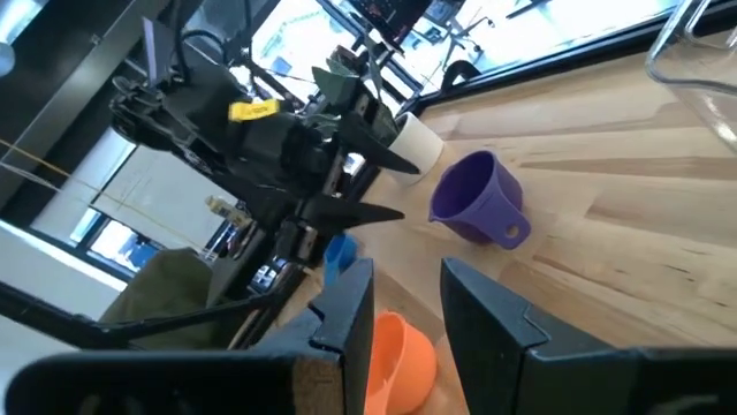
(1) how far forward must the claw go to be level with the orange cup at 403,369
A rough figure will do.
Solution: 5 inches
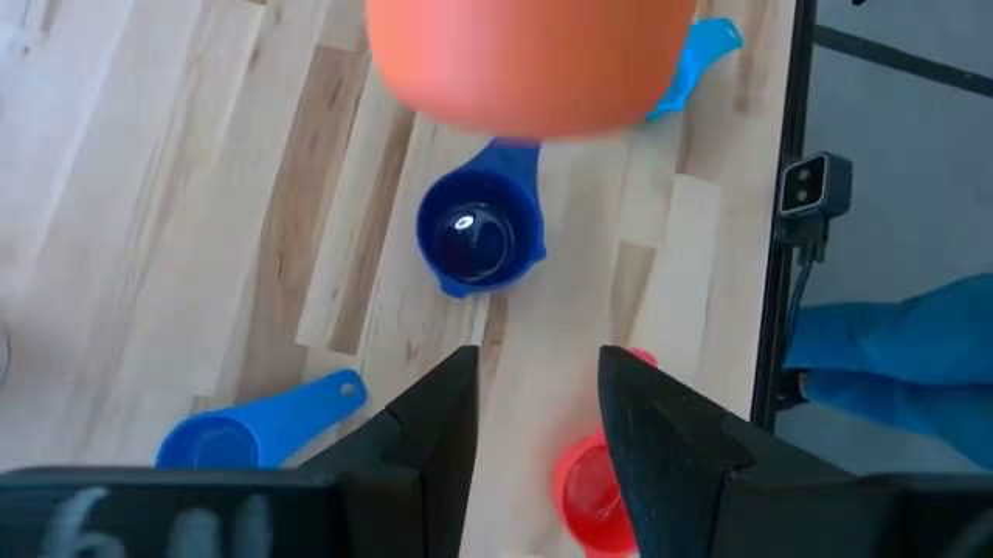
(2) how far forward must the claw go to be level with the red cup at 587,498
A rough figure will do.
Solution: 8 inches
